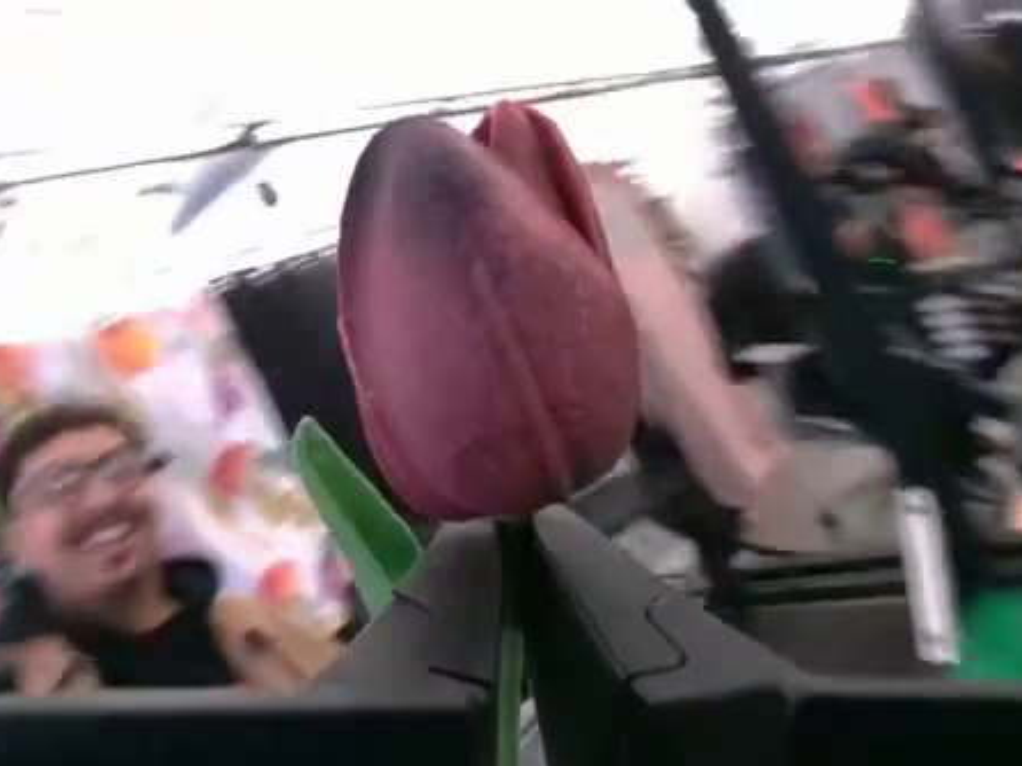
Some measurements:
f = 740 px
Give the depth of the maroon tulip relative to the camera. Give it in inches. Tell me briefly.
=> Somewhere near 3.4 inches.
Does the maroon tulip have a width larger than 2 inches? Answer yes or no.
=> No.
